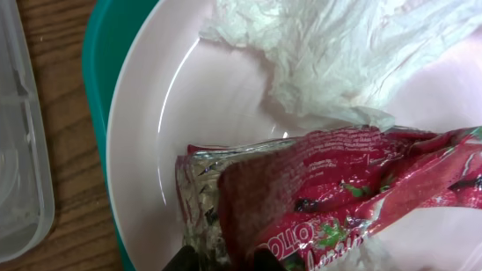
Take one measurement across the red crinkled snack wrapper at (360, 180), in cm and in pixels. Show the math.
Real size ≈ 3.8 cm
Opposite edges: (342, 128), (377, 230)
Apparent size = sqrt((377 - 342)^2 + (230 - 128)^2) = 108 px
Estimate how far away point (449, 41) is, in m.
0.118
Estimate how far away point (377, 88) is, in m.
0.119
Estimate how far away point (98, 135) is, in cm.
11.7
